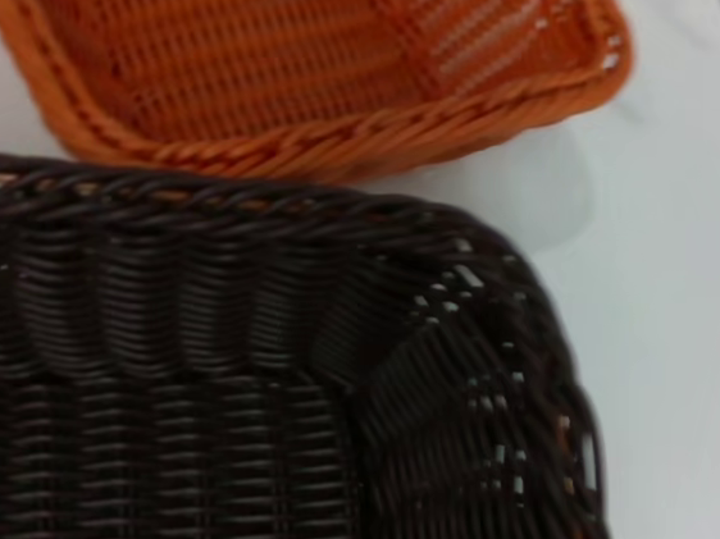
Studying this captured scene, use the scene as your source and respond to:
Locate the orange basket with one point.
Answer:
(333, 53)

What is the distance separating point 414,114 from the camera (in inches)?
9.76

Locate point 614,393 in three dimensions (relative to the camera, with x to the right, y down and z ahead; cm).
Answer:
(10.5, 5.1, 32.0)

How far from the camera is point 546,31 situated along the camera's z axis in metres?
0.306

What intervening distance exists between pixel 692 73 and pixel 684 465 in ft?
0.681

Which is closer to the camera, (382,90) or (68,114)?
(68,114)

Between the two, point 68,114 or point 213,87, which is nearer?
point 68,114

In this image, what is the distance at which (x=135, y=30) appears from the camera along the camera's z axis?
12.07 inches

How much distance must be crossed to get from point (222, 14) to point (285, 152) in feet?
0.390

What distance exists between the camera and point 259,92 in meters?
0.312

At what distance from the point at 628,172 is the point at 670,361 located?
0.305ft

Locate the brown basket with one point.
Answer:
(205,400)

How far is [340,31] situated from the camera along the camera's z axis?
0.335 metres

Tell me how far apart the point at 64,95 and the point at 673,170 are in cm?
28.6

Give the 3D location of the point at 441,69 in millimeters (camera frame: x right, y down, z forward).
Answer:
(35, -85, 334)

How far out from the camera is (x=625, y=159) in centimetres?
37.3

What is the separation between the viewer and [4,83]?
0.291 meters

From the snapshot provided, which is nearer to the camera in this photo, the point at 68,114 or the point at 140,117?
the point at 68,114

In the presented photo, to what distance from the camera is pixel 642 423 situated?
0.319 metres
